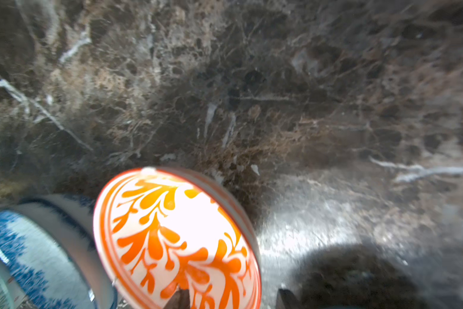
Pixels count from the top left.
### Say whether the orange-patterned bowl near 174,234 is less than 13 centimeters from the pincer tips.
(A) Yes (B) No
A

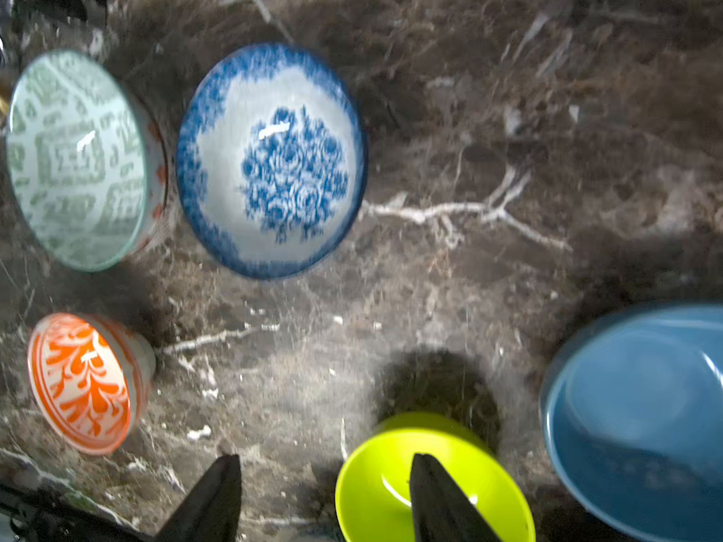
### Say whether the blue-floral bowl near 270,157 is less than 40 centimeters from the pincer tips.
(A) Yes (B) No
A

